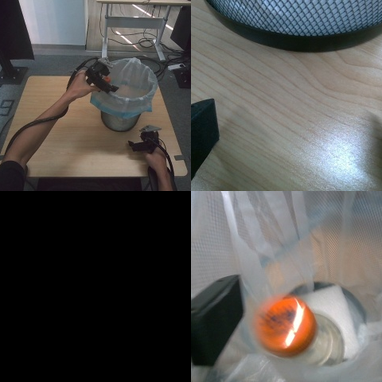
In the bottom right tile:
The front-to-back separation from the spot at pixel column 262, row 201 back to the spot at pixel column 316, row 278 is 124 mm.
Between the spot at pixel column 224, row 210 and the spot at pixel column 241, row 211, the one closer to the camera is the spot at pixel column 224, row 210.
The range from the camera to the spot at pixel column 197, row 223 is 158 mm.
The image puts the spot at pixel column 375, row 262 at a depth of 276 mm.
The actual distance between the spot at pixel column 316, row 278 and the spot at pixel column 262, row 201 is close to 183 mm.
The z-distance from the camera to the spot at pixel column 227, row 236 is 204 mm.
